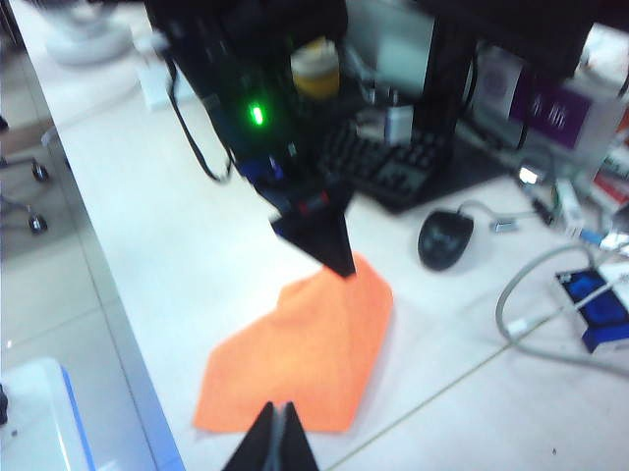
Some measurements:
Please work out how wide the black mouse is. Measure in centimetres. Around 6.0 cm
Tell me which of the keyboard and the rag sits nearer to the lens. The rag
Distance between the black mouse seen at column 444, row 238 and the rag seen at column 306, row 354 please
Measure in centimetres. Around 22.4 cm
